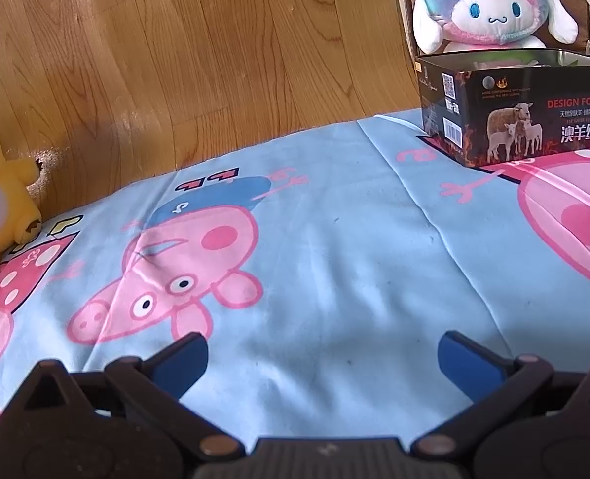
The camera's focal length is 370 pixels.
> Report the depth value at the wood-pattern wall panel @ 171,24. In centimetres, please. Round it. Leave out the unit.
41
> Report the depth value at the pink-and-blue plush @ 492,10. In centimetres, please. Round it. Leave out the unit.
31
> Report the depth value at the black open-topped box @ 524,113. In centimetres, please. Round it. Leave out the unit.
24
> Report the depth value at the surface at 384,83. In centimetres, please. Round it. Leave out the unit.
47
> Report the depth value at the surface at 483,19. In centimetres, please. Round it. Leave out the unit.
32
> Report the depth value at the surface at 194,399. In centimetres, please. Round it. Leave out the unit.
16
